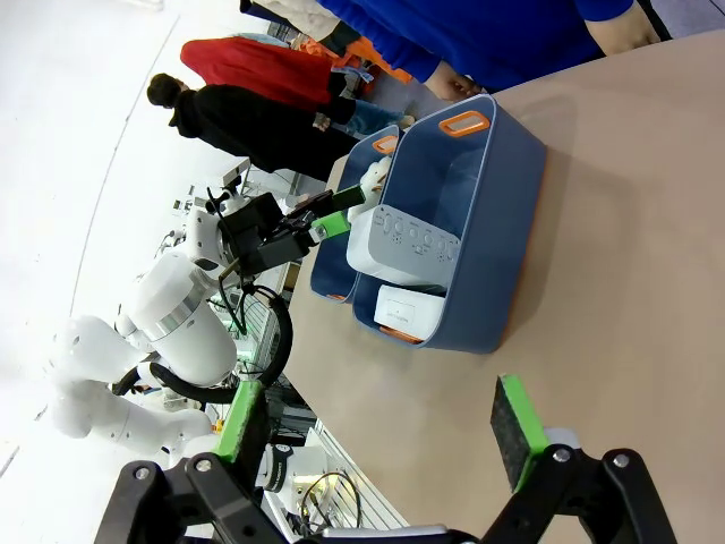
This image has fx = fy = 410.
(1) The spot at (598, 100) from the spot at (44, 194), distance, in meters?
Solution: 5.076 meters
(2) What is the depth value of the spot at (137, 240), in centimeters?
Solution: 412.9 centimeters
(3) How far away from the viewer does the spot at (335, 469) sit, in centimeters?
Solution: 96.7 centimeters
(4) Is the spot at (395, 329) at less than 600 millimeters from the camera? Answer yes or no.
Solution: Yes
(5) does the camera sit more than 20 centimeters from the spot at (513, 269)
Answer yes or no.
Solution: Yes
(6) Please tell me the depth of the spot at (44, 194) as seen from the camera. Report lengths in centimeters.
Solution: 357.7 centimeters
